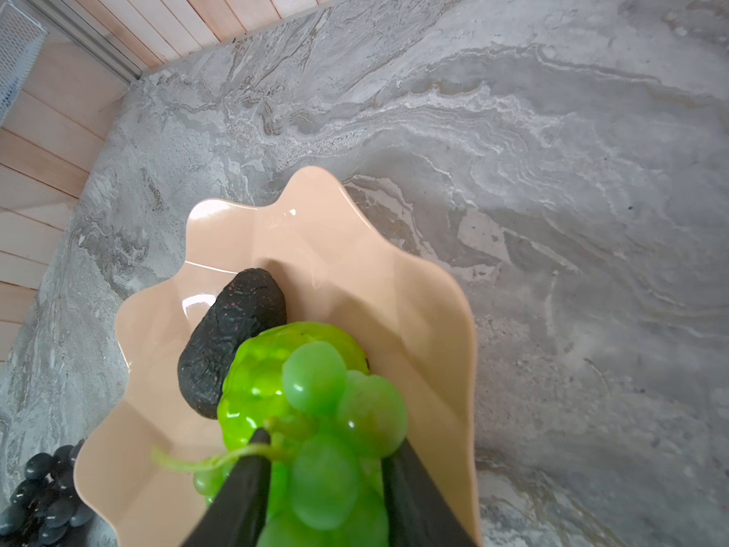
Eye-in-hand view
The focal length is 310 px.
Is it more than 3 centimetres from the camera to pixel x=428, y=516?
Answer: yes
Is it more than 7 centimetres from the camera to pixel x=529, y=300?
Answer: yes
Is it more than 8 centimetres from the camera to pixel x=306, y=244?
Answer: yes
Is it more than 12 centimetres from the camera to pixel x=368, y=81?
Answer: yes
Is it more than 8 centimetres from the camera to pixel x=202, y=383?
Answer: yes
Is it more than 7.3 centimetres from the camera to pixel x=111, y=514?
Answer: yes
